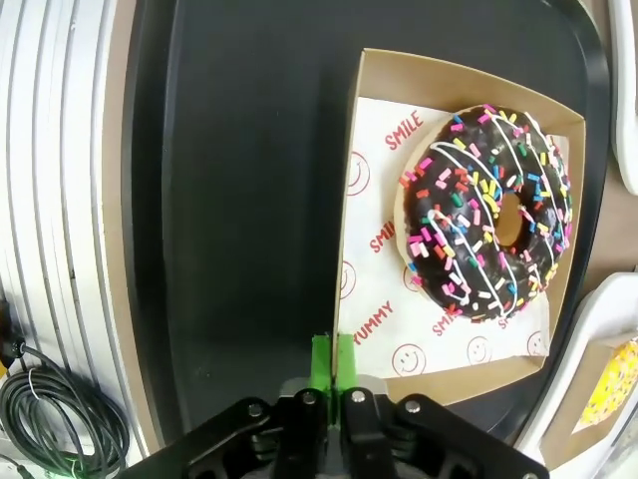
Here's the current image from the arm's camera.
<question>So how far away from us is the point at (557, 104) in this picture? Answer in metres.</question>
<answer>0.126 metres</answer>
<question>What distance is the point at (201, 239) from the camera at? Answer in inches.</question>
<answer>5.7 inches</answer>
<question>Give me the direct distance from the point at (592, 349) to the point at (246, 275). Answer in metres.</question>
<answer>0.242 metres</answer>
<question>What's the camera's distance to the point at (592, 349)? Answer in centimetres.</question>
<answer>20.0 centimetres</answer>
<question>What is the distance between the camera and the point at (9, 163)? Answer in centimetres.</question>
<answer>22.3 centimetres</answer>
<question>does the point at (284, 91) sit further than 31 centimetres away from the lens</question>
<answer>No</answer>
